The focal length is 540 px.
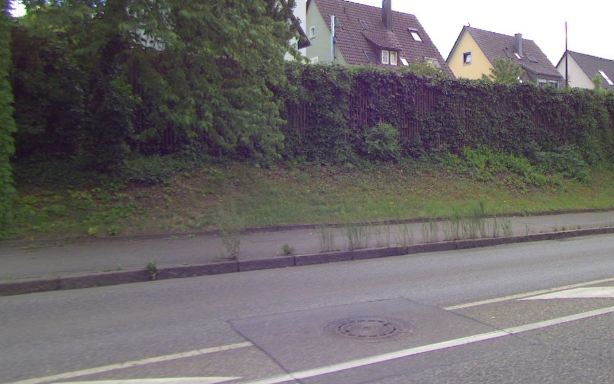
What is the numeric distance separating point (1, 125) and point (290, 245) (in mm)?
5006

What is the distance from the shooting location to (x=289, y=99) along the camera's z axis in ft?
52.0

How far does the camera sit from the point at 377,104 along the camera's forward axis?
17.1m

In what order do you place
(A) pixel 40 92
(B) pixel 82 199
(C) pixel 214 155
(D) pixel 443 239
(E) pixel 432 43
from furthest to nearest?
(E) pixel 432 43 → (C) pixel 214 155 → (A) pixel 40 92 → (B) pixel 82 199 → (D) pixel 443 239

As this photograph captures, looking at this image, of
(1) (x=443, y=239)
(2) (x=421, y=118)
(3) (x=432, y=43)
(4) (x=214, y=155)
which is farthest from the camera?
(3) (x=432, y=43)

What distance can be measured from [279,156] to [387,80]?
15.0 feet

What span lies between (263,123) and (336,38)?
26345 millimetres

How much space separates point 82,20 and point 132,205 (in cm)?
366

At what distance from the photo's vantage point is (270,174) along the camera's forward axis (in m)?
14.1

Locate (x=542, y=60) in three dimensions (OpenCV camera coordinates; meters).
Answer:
(23.89, -12.81, 52.14)

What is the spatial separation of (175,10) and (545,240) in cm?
814

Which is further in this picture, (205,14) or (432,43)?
(432,43)

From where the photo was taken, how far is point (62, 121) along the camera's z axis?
12.1 metres

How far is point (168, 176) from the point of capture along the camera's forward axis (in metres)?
12.7

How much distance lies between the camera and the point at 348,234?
925 centimetres

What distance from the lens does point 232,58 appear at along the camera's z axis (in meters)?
12.4

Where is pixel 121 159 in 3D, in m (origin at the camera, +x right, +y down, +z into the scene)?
(-4.02, -0.71, 12.32)

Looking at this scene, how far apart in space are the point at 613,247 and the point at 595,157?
14.0 meters

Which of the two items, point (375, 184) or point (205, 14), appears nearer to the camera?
point (205, 14)

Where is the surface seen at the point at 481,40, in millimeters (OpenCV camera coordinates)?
(16294, -13523, 48432)

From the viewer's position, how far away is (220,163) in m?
14.2

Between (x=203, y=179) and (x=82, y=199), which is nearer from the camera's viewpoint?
(x=82, y=199)

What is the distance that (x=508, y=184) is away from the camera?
16856 millimetres
